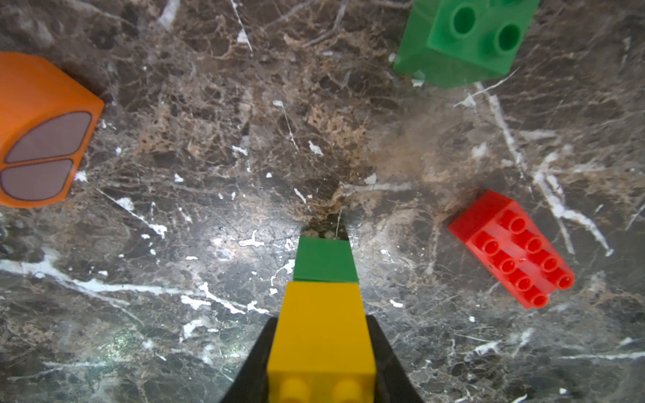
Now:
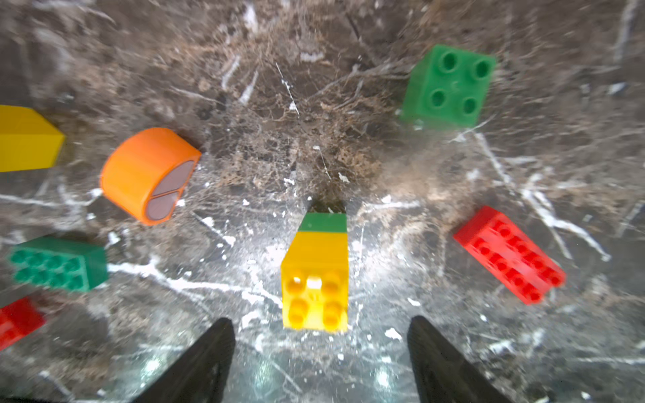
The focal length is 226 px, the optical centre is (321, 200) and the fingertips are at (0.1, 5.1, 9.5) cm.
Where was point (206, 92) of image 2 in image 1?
[102, 2]
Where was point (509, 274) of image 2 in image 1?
[514, 275]
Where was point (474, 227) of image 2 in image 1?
[477, 218]
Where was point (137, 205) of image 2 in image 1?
out of view
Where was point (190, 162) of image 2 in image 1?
[84, 115]
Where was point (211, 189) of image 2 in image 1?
[125, 158]
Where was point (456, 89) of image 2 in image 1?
[490, 9]
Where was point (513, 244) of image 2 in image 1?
[524, 240]
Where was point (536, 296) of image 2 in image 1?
[541, 300]
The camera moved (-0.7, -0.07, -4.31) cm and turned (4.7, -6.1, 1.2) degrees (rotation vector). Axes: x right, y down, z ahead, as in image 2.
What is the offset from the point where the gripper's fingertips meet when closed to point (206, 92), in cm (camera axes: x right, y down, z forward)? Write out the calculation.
Same point in image 1: (102, 2)
Lens distortion: small
With the camera's turn undone = (102, 2) rotated by (-4.7, 6.1, -1.2) degrees = (152, 51)
Parallax in x = 152 - 206 = -54 px
Pixels from centre = 152 - 321 = -169 px
Depth = (focal length × move right - pixels from centre × move ahead) / parallax = (226 × (-0.7) - (-169) × (-4.31)) / (-54) = (-158.2 - 728.39) / (-54) = -886.59 / (-54) = 16.4 cm
Right of the camera ≈ -8.4 cm
Down from the camera ≈ -7.3 cm
Offset = (right, down, depth) - fingertips = (-8.4, -7.3, 16.4) - (0.1, 5.1, 9.5) = (-8.5, -12.4, 6.9) cm
Is that point where the fingertips would close? no
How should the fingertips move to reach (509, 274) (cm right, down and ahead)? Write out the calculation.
Same point in image 1: (514, 275)
Lens distortion: small
With the camera's turn undone = (514, 275) rotated by (-4.7, 6.1, -1.2) degrees = (570, 301)
Parallax in x = 570 - 509 = 61 px
Pixels from centre = 570 - 321 = 249 px
Depth = (focal length × move right - pixels from centre × move ahead) / parallax = (226 × (-0.7) - 249 × (-4.31)) / 61 = (-158.2 - (-1073.19)) / 61 = 914.99 / 61 = 15.0 cm
Right of the camera ≈ 12.5 cm
Down from the camera ≈ 4.6 cm
Offset = (right, down, depth) - fingertips = (12.5, 4.6, 15.0) - (0.1, 5.1, 9.5) = (12.4, -0.5, 5.5) cm
Is that point where the fingertips would close? no
